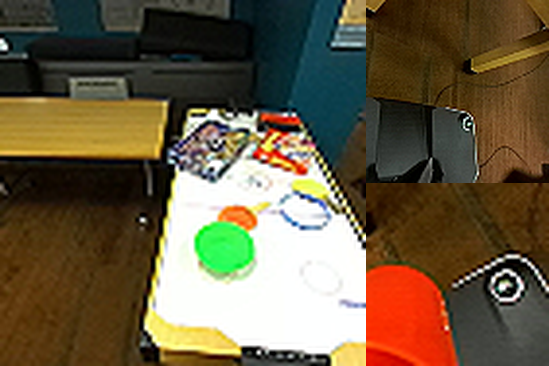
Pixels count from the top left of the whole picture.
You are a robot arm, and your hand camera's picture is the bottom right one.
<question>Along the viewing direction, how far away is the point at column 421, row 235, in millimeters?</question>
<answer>1026 mm.</answer>
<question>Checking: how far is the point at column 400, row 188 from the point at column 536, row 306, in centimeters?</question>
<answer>70.9 cm.</answer>
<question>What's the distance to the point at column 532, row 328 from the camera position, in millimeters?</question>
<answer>548 mm.</answer>
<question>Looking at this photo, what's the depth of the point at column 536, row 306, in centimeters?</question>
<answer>55.0 cm.</answer>
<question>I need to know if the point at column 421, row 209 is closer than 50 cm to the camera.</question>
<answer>Nope.</answer>
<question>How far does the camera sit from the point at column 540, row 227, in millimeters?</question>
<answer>872 mm.</answer>
